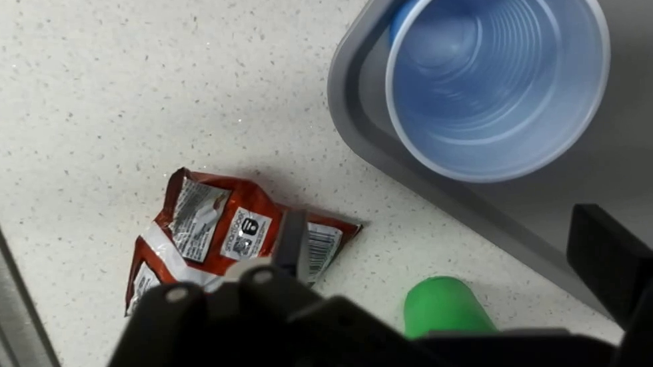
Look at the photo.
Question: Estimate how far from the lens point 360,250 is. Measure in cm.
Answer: 36.0 centimetres.

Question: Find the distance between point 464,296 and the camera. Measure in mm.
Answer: 349 millimetres.

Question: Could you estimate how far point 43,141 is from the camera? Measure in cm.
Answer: 32.9 centimetres.

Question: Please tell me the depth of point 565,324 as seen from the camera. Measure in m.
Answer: 0.393 metres.

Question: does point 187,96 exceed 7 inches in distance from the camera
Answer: Yep.

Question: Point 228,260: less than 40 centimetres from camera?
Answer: Yep.

